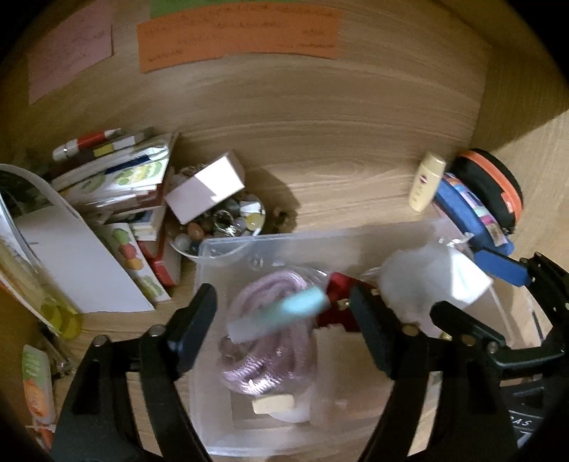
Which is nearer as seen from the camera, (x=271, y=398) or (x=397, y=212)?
(x=271, y=398)

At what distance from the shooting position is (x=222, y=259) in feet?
0.625

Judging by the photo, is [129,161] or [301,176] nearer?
[129,161]

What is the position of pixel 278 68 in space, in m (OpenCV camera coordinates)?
(-0.006, -0.166, 0.179)

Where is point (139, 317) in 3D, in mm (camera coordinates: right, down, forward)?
(-160, 96, 189)

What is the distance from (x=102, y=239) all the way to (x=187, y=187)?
92 millimetres

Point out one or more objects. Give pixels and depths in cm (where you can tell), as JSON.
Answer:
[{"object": "mint-and-white tube", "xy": [277, 315], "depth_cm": 10.5}, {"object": "pink rope coil", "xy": [270, 341]}, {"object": "white box", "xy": [206, 192], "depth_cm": 18.3}, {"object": "clear plastic bin", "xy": [228, 245]}]

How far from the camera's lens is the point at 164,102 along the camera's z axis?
172 mm

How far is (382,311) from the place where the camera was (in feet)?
0.279

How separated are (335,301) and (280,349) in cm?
6.5

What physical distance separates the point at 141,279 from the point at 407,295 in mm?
232

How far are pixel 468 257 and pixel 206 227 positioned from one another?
0.263 metres

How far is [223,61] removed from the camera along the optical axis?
161 millimetres

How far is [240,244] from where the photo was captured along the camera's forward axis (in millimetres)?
180

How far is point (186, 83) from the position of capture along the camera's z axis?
166 mm

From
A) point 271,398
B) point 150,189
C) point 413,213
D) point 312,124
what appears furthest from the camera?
point 413,213

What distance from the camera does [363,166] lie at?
29.0cm

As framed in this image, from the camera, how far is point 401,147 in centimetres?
27.8
